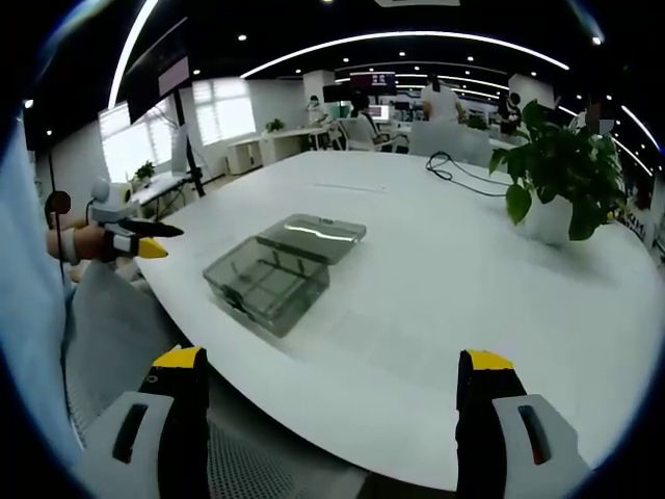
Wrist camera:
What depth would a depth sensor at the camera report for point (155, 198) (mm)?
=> 667
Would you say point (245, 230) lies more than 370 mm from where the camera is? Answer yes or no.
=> Yes
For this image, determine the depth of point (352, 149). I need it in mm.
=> 2265
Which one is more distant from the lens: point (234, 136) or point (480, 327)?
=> point (234, 136)
